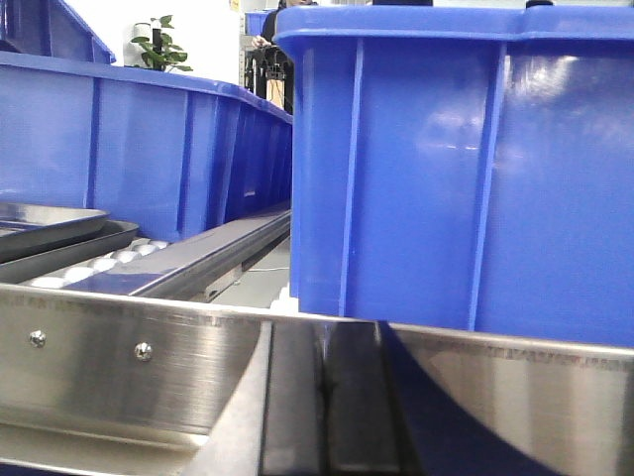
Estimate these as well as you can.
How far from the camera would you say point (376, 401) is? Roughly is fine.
3 in
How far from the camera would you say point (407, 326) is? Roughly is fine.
10 in
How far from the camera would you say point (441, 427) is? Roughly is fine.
3 in
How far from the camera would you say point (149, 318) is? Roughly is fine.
10 in
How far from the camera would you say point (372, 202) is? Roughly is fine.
10 in
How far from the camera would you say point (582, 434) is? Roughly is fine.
8 in
